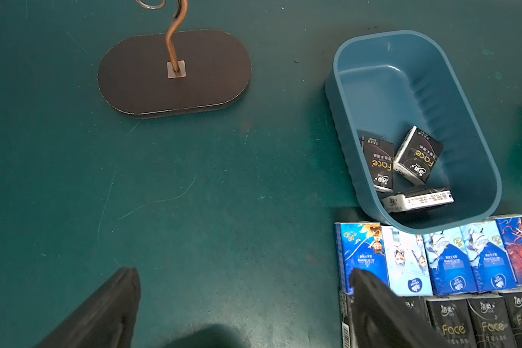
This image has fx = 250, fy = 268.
left or right of the jaws: the box at x=491, y=268 right
would 6.4 cm of forward travel leave the gripper short of the box at x=491, y=268
(Y/N) Y
